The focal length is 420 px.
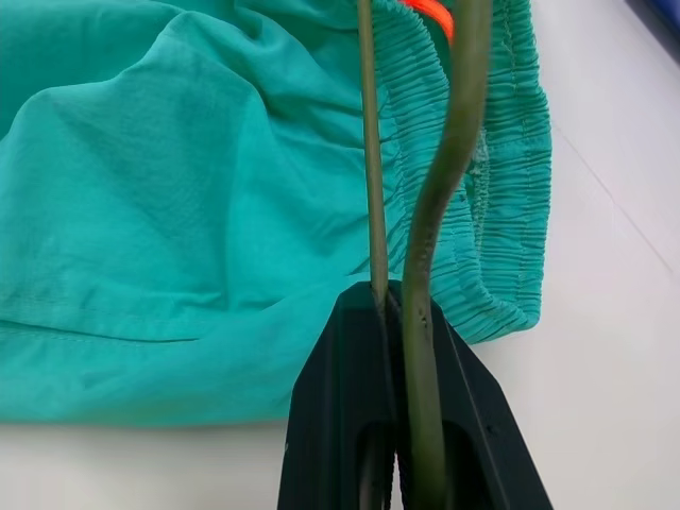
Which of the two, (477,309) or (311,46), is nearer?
(477,309)

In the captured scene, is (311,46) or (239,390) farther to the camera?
(311,46)

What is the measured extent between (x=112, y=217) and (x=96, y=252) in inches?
0.49

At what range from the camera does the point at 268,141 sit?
0.153m

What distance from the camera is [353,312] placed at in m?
0.073

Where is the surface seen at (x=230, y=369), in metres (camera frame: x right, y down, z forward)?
(-0.029, 0.031, 0.114)

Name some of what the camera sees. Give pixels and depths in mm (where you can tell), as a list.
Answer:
- thin olive-green wire hanger (373, 181)
- teal-green fabric shorts (180, 180): 141 mm

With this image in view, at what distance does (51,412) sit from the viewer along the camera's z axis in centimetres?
12.2

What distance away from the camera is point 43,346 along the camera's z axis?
0.388ft

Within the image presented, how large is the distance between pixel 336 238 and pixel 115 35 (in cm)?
10.6

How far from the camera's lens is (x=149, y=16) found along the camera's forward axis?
0.493ft

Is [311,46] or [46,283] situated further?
[311,46]

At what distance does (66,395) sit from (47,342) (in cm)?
1.6

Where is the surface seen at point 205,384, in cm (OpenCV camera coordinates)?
(-3.5, 3.5, 11.2)

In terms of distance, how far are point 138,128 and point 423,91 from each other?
9.4 cm

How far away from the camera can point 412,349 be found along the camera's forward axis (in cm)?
6.5

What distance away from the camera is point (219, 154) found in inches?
5.75

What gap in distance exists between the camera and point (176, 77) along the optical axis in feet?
0.442
